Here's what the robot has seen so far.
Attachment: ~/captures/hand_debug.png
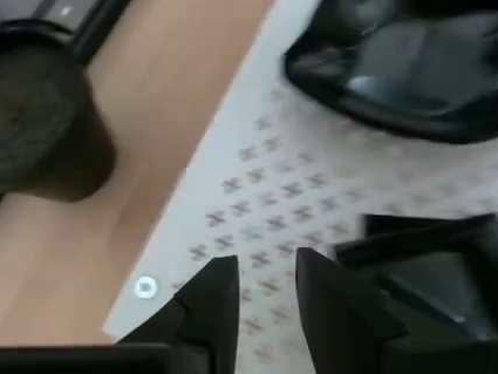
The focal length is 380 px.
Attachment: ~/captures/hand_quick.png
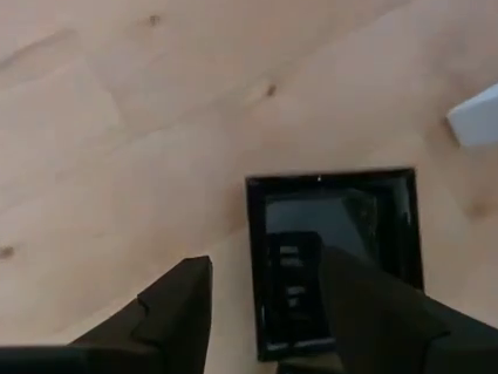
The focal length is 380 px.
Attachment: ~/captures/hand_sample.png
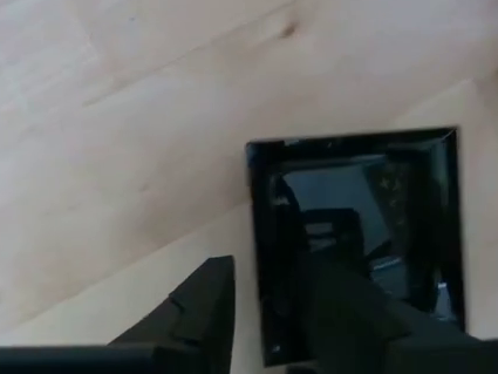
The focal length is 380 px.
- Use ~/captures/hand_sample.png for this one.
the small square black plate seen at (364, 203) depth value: 11.6 cm
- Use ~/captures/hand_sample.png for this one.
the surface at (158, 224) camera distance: 11.3 cm
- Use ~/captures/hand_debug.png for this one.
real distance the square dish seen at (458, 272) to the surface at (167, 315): 10.7 cm
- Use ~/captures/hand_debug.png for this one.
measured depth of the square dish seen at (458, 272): 13.1 cm
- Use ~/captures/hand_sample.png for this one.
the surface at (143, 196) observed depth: 11.2 cm
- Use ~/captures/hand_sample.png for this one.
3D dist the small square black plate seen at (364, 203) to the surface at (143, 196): 6.6 cm
